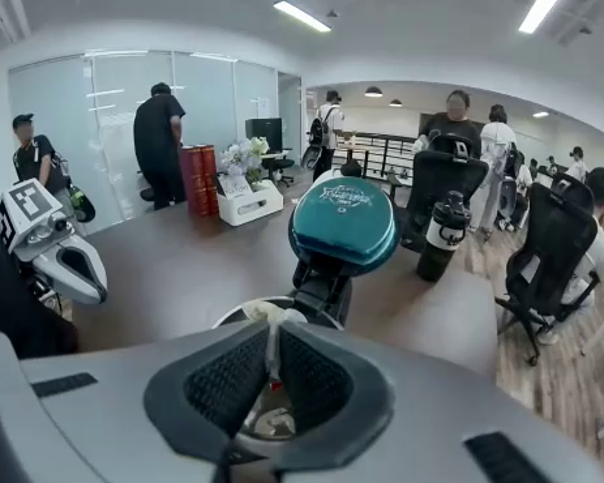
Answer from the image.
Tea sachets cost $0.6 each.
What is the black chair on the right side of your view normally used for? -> Sitting on
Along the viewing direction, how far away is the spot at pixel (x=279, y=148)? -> 258 cm
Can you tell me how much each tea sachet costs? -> Each tea sachet costs $0.6.
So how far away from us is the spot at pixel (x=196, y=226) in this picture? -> 65 cm
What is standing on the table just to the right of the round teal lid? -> A black and white drink bottle
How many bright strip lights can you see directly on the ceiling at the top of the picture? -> There are two bright strip lights on the ceiling.
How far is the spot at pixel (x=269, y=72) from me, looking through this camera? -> 313 cm
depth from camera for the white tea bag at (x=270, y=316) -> 11 cm
